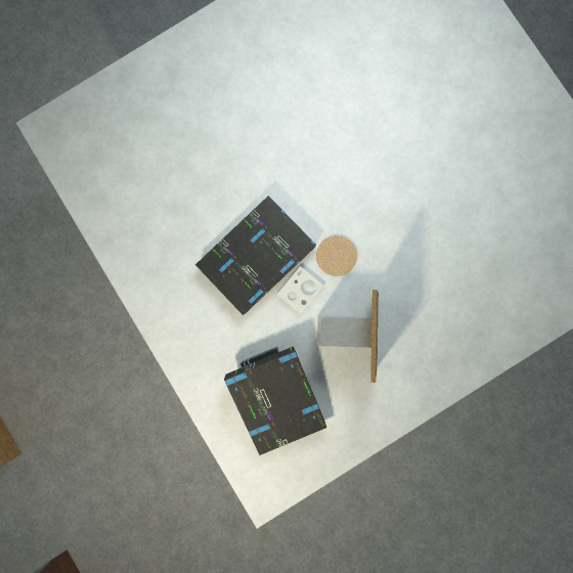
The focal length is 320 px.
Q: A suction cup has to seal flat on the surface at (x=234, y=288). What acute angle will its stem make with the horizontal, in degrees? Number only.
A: 90
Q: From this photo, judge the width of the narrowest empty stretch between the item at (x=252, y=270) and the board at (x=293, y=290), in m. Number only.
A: 0.008
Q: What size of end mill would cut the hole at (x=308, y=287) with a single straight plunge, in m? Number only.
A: 0.034
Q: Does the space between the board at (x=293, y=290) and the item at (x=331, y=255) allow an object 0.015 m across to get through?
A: Yes.
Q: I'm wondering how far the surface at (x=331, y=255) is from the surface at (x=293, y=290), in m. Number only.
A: 0.113
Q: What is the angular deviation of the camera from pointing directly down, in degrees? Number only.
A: 3
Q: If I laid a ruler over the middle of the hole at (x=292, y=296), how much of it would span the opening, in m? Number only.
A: 0.020
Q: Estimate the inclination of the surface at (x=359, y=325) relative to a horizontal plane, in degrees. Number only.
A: 0
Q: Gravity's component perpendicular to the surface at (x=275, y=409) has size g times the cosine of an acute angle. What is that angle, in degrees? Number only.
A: 12
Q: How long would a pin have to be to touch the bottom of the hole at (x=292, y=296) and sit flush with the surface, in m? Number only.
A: 0.005
